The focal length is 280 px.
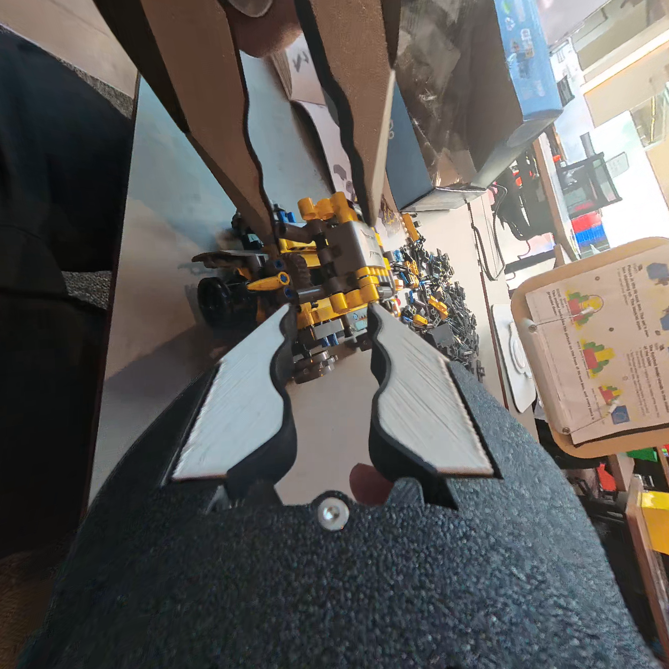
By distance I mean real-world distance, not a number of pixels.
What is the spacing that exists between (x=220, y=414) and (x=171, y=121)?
22.0 centimetres

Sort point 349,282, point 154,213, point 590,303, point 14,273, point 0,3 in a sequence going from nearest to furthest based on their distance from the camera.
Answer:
point 349,282, point 154,213, point 14,273, point 590,303, point 0,3

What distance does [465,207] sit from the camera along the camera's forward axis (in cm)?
59.9

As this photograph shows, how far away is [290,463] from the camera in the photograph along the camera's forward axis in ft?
0.252

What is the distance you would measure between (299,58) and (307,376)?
1.041 ft

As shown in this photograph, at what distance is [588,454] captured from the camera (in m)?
0.497

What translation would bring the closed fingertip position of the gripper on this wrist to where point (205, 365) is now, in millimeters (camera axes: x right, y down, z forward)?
(-80, 33, 22)

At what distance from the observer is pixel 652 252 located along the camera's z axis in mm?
419

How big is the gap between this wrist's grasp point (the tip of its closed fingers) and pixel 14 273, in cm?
23.7

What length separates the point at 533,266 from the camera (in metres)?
1.939

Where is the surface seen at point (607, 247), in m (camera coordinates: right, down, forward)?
(3.609, -1.155, 3.715)

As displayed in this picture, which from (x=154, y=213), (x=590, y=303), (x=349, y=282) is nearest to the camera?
(x=349, y=282)

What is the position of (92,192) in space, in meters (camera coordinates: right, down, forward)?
(-0.223, -0.130, 0.258)

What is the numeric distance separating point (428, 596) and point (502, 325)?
649 millimetres

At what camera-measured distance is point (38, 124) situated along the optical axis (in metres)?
0.223

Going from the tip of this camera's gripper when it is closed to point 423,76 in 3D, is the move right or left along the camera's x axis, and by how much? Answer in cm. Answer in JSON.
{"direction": "right", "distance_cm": 11.5}

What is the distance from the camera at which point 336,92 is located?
0.116 meters

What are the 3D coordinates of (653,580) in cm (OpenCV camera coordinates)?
(130.8, 100.9, 115.1)

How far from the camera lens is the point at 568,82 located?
3.321 meters

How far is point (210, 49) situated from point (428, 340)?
12.73 inches

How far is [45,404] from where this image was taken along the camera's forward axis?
0.208 metres

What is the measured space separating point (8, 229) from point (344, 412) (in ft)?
0.939

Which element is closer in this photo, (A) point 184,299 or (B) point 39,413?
(A) point 184,299

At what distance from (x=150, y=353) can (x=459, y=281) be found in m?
0.475

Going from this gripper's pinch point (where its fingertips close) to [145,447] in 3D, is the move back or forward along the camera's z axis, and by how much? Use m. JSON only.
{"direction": "back", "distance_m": 0.085}

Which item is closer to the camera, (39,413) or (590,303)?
(39,413)

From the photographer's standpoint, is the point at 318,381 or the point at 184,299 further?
the point at 318,381
